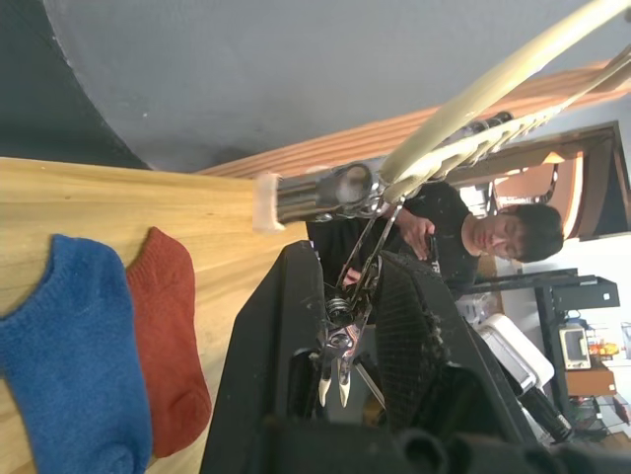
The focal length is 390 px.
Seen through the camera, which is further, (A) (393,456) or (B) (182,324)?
(B) (182,324)

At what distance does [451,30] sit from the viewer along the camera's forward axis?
56.6 centimetres

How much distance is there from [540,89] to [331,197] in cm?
46.9

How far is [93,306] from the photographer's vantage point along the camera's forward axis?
0.281 meters

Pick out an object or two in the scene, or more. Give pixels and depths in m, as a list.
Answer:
- seated person [473,232]: 1.033 m

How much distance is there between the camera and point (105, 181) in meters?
0.332

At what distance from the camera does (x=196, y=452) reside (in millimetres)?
345

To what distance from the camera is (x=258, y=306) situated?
7.3cm

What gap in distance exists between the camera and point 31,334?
0.801ft

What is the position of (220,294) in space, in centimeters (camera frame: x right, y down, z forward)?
(-10.4, 6.5, 43.0)

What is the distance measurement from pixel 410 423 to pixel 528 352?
7.26 inches

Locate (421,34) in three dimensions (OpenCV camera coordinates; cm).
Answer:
(16.7, -31.2, 59.4)

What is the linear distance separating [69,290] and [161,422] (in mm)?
130

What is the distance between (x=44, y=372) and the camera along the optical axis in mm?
245

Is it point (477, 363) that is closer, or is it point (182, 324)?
point (477, 363)

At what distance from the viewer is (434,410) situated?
6.5 centimetres

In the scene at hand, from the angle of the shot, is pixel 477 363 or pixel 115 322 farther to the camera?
pixel 115 322

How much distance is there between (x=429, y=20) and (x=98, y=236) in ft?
1.810
